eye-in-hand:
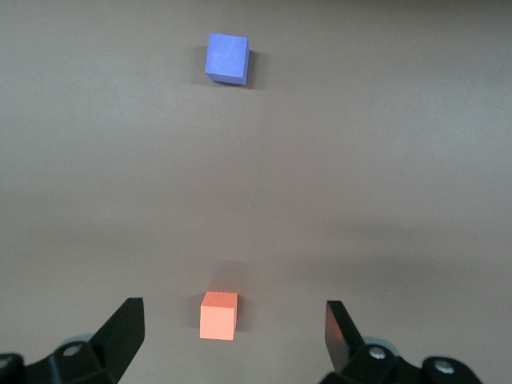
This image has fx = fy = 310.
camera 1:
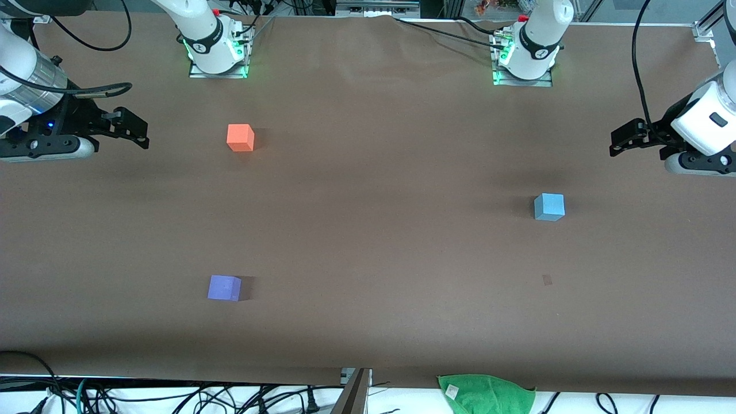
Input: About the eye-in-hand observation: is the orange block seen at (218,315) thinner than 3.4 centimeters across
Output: no
